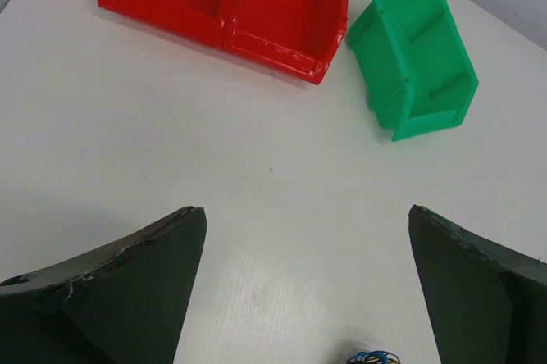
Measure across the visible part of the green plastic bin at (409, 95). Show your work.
True size ≈ 13.1 cm
Opposite edges: (363, 73), (461, 40)
Size in pixels = √((461 - 363)² + (73 - 40)²) = 103 px
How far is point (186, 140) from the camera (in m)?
0.368
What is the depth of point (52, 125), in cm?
32.5
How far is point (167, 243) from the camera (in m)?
0.111
